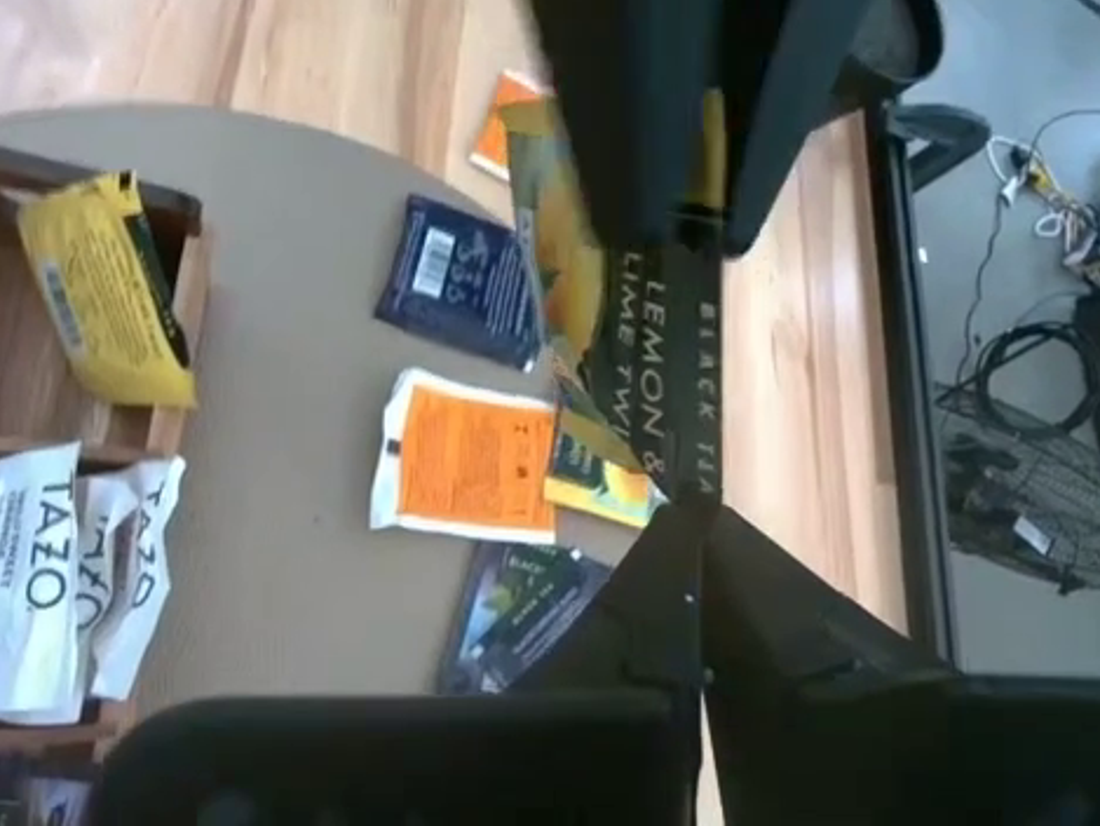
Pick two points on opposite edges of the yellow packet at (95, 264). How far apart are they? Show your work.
Real span ≈ 6.6 cm
Opposite edges: (70, 185), (141, 406)
Span in the image = √((141 - 70)² + (406 - 185)²) = 232 px
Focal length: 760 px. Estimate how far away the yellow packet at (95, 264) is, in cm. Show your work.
Depth = focal length × real span / span in the image = 760 × 6.6 / 232 = 21.6 cm
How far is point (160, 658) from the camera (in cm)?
25.5
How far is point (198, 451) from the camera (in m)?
0.277
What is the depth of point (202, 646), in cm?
26.2
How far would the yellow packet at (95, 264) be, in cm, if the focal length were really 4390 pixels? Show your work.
Depth = focal length × real span / span in the image = 4390 × 6.6 / 232 = 124.9 cm
